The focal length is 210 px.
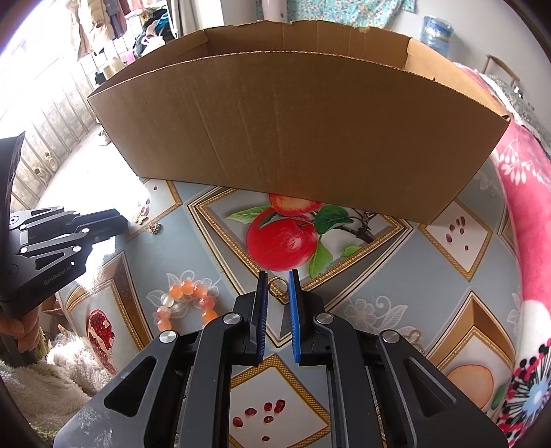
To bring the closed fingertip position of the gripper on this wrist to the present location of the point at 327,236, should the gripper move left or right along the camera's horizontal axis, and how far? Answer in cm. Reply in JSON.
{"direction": "right", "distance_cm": 3.1}

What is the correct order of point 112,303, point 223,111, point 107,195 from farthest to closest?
point 107,195 > point 112,303 > point 223,111

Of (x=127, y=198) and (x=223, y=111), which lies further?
(x=127, y=198)

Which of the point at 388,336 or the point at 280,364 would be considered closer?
the point at 388,336

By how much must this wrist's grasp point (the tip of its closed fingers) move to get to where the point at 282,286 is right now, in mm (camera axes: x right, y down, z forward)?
(0, 2, 4)

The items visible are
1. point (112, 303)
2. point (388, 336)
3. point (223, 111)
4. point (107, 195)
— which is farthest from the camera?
point (107, 195)

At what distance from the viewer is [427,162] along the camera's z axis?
0.10 m

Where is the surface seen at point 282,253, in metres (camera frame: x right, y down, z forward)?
(0.001, 0.019, 0.144)

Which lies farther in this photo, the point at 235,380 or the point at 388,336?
the point at 235,380

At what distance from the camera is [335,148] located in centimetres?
11.0

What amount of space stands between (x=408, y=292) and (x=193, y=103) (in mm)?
181

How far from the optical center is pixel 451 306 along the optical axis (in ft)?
0.36

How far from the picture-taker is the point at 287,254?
0.14 m

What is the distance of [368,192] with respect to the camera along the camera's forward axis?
0.14m

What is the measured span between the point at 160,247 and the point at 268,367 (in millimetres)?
120

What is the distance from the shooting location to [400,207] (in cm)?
13.9

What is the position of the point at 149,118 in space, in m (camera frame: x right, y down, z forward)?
(-0.092, -0.075, 0.113)

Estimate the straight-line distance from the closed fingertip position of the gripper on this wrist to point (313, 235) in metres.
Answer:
0.04

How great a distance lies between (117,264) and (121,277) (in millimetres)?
14

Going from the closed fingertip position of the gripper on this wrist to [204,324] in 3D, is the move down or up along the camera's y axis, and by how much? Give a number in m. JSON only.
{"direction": "down", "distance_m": 0.024}

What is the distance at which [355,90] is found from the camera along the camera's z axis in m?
0.07

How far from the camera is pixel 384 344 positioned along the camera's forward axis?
2.33 inches

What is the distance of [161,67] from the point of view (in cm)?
16.4

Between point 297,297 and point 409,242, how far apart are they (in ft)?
0.34

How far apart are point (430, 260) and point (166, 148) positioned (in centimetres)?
22.2

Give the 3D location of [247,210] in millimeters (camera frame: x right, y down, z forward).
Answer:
(-26, -12, 163)

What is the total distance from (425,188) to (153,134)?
0.20 m
